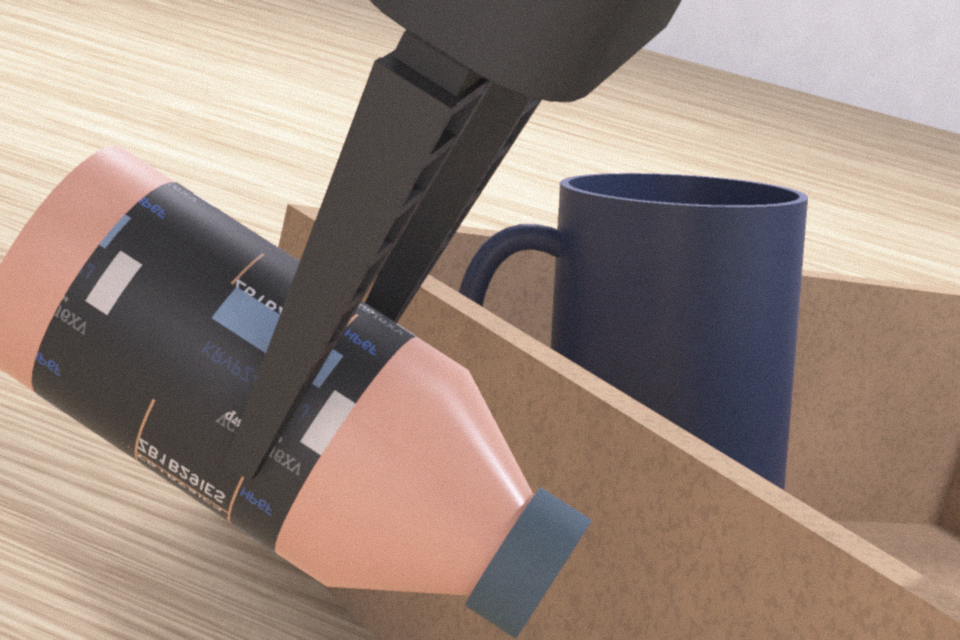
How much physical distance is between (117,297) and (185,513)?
0.370 metres

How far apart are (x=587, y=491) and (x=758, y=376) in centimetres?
13.5

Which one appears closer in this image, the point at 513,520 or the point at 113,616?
the point at 513,520

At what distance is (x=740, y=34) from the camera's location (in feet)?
12.420

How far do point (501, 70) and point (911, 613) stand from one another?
20.5 centimetres

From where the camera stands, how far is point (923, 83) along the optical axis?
12.017 feet

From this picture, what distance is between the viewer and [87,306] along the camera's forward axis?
0.411 meters

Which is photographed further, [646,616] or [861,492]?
[861,492]

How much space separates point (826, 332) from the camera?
36.30 inches

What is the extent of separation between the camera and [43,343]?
416 mm

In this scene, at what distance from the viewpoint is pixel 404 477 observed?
406mm

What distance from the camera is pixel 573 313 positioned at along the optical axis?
2.359 feet

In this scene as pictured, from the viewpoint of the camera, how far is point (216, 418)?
408 millimetres

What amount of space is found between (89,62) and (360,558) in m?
1.556

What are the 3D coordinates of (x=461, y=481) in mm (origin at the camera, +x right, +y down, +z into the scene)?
(-4, 33, 412)

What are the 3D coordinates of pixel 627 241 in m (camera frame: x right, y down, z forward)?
(0.051, -0.027, 0.698)

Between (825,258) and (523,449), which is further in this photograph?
(825,258)

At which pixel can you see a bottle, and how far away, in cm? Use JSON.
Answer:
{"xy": [183, 362], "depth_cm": 40.9}
